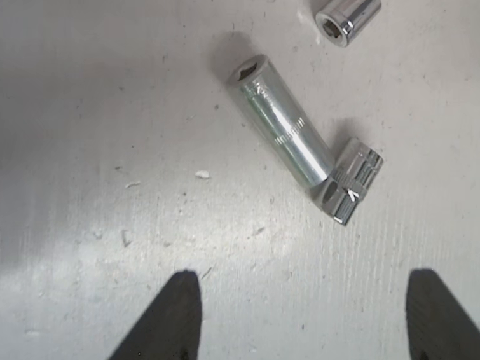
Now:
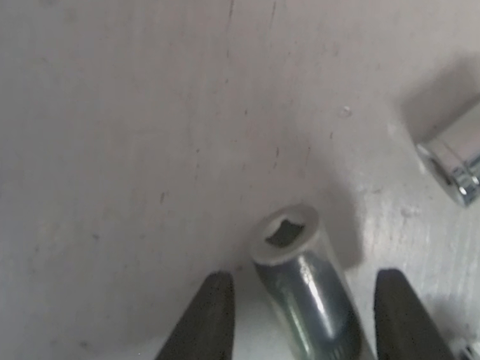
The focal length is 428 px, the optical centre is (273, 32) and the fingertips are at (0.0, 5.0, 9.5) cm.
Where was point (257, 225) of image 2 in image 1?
[226, 78]
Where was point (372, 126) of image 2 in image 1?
[288, 8]
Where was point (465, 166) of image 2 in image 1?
[346, 20]
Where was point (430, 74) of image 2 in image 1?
out of view
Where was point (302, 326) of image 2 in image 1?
[272, 123]
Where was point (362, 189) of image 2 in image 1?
[286, 49]
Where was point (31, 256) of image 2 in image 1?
[78, 104]
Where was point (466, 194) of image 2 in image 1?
[348, 36]
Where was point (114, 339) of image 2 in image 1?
[137, 162]
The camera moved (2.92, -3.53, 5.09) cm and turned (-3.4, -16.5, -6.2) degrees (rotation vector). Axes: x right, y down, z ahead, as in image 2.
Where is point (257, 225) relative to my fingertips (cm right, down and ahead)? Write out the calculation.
Match in image 1: (226, 78)
Lens distortion: small
Without the rotation = (226, 78) rotated by (3.4, 16.5, 6.2) degrees = (347, 54)
Shift in y = 54 - 225 = -171 px
Pixels from centre = 54 - 32 = 22 px
Depth = (focal length · move down - pixels from centre · move ahead) / shift = (428 · (-3.53) - 22 · 5.09) / (-171) = (-1510.84 - 111.98) / (-171) = -1622.82 / (-171) = 9.5 cm
Right of the camera ≈ -0.4 cm
Down from the camera ≈ 4.0 cm
Offset = (right, down, depth) - fingertips = (-0.4, 4.0, 9.5) - (0.0, 5.0, 9.5) = (-0.4, -1.0, 0.0) cm
Between the fingers? yes
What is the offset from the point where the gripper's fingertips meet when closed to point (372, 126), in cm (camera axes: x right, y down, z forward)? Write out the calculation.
Match in image 1: (288, 8)
Lens distortion: small
Without the rotation = (288, 8) rotated by (3.4, 16.5, 6.2) degrees = (421, -11)
Shift in y = -11 - 126 = -137 px
Pixels from centre = -11 - 32 = -43 px
Depth = (focal length · move down - pixels from centre · move ahead) / shift = (428 · (-3.53) - (-43) · 5.09) / (-137) = (-1510.84 - (-218.87)) / (-137) = -1291.97 / (-137) = 9.4 cm
Right of the camera ≈ 2.2 cm
Down from the camera ≈ 1.9 cm
Offset = (right, down, depth) - fingertips = (2.2, 1.9, 9.4) - (0.0, 5.0, 9.5) = (2.2, -3.1, -0.1) cm
Between the fingers? no
